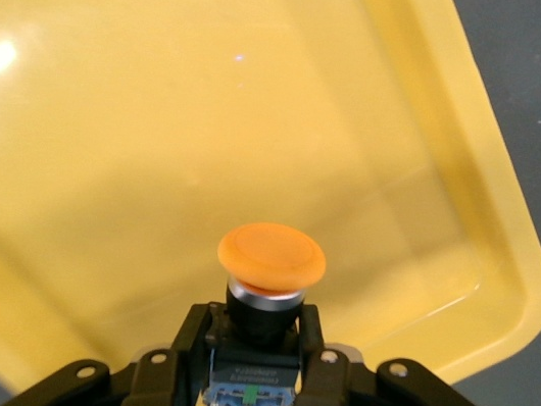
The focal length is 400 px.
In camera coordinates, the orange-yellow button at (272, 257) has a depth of 0.14 m.
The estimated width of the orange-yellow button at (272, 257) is 0.04 m.
